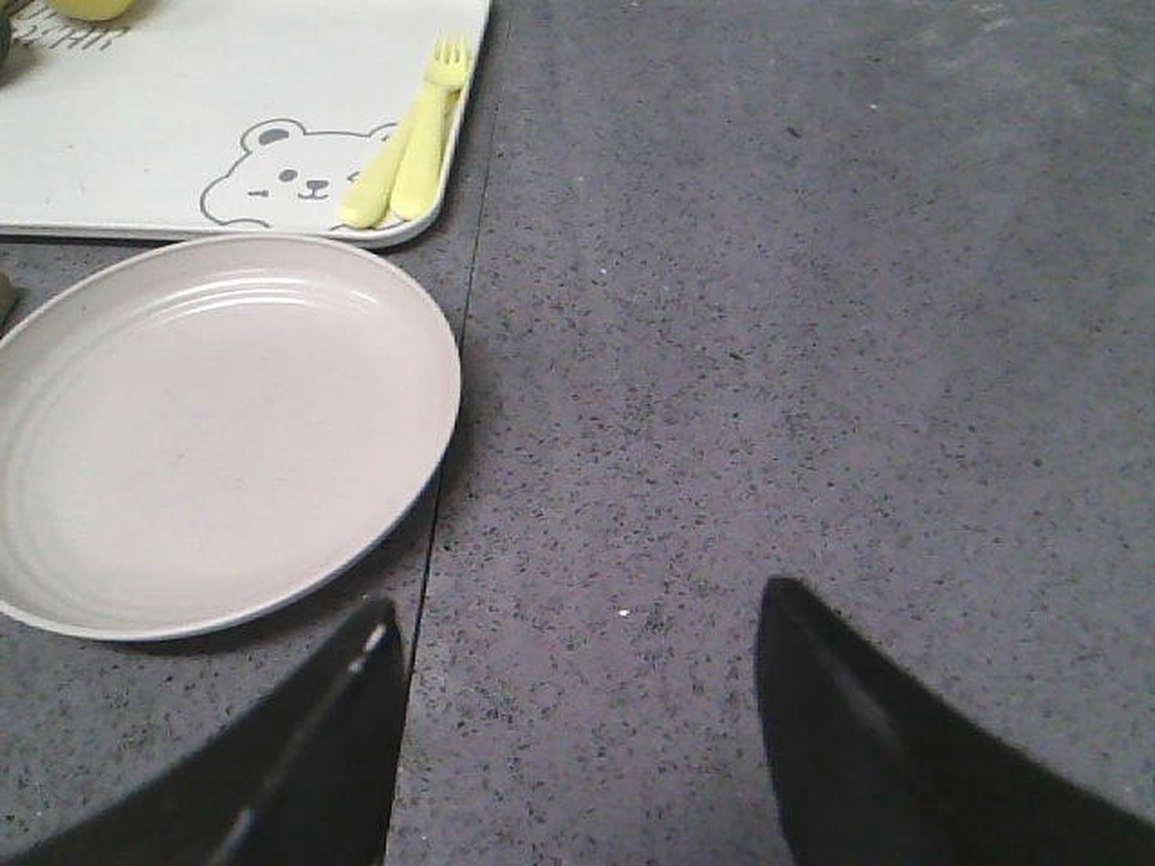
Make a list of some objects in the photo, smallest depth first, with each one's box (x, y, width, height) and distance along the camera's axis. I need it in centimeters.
white oval plate: [0, 235, 460, 405]; 37.1 cm
yellow plastic utensil: [337, 106, 78, 123]; 44.9 cm
yellow plastic utensil: [390, 38, 81, 182]; 45.5 cm
white bear tray: [0, 0, 489, 247]; 50.9 cm

